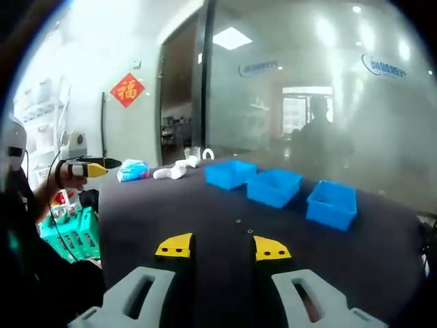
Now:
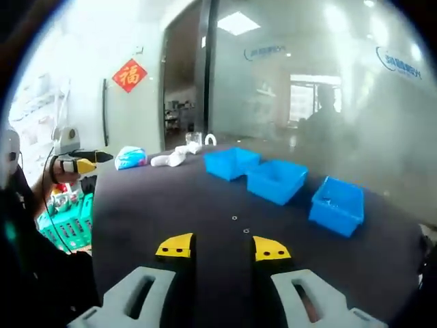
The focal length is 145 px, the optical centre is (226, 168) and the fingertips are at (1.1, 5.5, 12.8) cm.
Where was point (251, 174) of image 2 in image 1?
[250, 182]
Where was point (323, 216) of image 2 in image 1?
[319, 214]
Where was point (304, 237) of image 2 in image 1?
[303, 234]
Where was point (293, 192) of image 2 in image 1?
[290, 196]
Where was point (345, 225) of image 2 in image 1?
[340, 220]
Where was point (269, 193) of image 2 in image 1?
[267, 198]
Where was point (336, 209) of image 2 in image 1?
[330, 206]
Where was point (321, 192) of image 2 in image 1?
[316, 193]
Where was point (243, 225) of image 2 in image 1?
[245, 227]
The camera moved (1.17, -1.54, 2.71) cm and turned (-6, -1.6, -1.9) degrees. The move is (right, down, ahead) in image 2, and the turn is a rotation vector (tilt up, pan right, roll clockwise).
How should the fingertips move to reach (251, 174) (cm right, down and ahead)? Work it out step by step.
Same point in image 1: (250, 182)
Lens distortion: small
With the camera's turn undone = (250, 182) rotated by (6, 1.6, 1.9) degrees = (254, 168)
Disparity in y = 168 - 174 = -6 px, too small to triangulate
Estimated depth ≈ 34.1 cm
Right of the camera = (x - centre x) · depth / focal length = (251 - 226) · 34.1 / 145 = 5.9 cm
Down from the camera = (y - centre y) · depth / focal length = (174 - 168) · 34.1 / 145 = 1.4 cm
Offset = (right, down, depth) - fingertips = (5.9, 1.4, 34.1) - (1.1, 5.5, 12.8) = (4.8, -4.1, 21.3) cm
Between the fingers? no
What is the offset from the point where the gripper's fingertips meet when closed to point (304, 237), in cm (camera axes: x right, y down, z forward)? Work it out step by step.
Same point in image 1: (303, 234)
Lens distortion: large, but it mostly cancels out here
With the camera's turn undone = (303, 234) rotated by (6, 1.6, 1.9) degrees = (303, 220)
Disparity in y = 220 - 237 = -17 px
Pixels from centre = 220 - 168 = 52 px
Depth = (focal length · move down - pixels from centre · move ahead) / disparity = (145 · (-1.54) - 52 · 2.71) / (-17) = (-223.3 - 140.92) / (-17) = -364.22 / (-17) = 21.4 cm
Right of the camera ≈ 14.1 cm
Down from the camera ≈ 12.5 cm
Offset = (right, down, depth) - fingertips = (14.1, 12.5, 21.4) - (1.1, 5.5, 12.8) = (13.0, 7.0, 8.6) cm
Between the fingers? no
